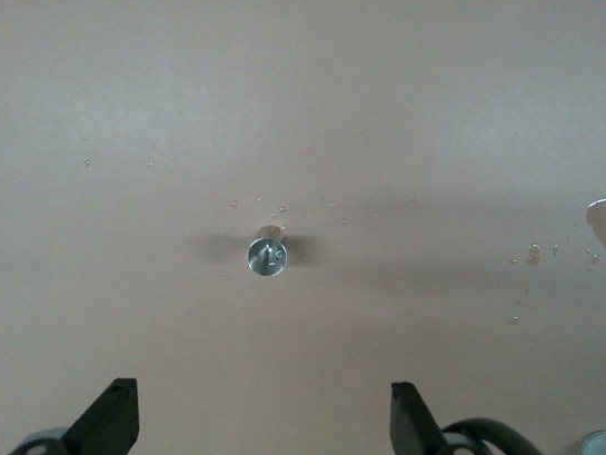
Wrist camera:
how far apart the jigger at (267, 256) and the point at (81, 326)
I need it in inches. 13.4 inches.
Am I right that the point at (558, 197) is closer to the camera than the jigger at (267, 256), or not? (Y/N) N.
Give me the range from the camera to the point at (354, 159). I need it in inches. 24.2 inches.
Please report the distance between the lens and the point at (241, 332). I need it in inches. 25.7 inches.
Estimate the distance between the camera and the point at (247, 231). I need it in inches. 24.7 inches.
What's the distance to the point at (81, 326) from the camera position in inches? 25.3 inches.
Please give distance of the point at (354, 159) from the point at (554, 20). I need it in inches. 12.7 inches.
